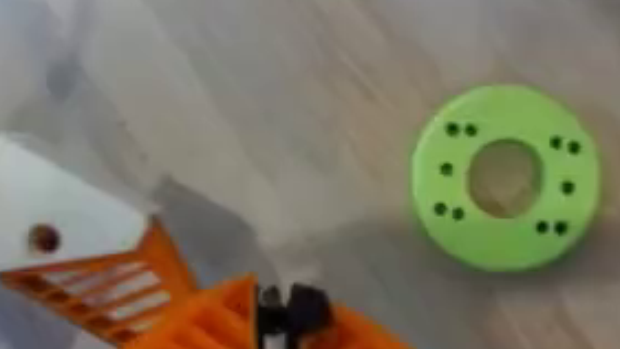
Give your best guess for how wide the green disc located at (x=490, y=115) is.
It's about 8.6cm across.
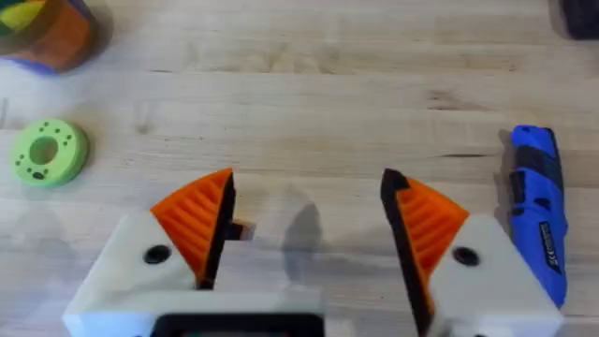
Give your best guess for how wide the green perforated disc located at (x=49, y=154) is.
It's about 9.1cm across.
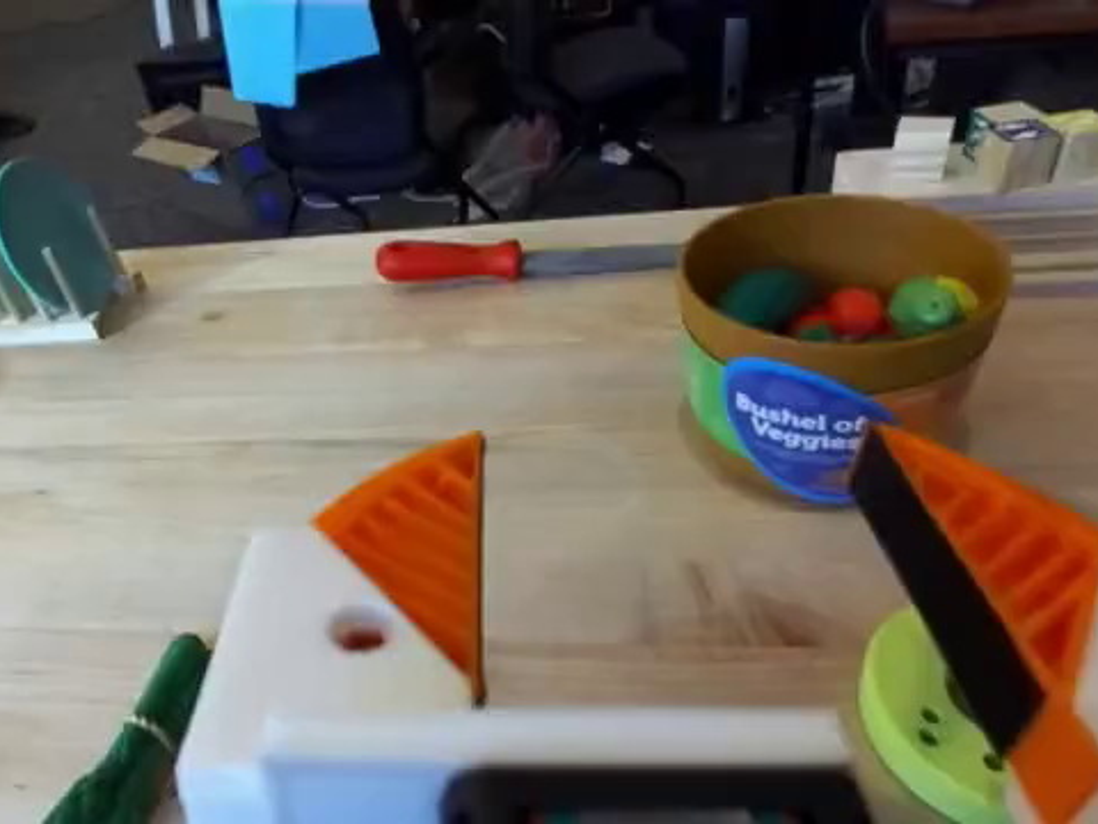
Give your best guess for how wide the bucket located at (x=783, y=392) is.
It's about 12.4cm across.
